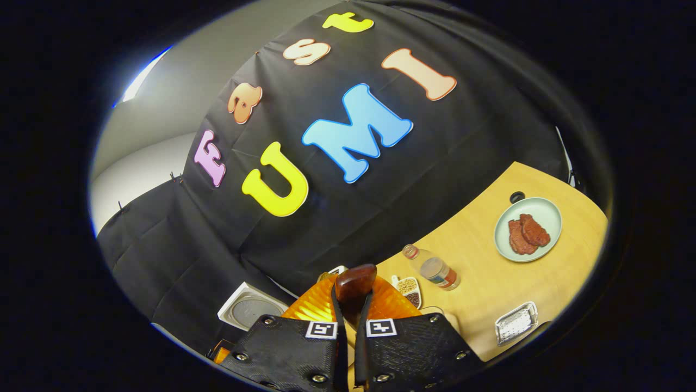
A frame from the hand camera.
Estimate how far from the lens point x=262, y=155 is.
I'd say 72.6cm.
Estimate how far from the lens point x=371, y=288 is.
I'd say 10.4cm.
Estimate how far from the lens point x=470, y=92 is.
I'd say 45.4cm.
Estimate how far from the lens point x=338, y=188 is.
I'd say 73.3cm.
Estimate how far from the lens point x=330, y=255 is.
I'd say 85.5cm.
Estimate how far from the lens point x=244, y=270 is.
I'd say 84.3cm.
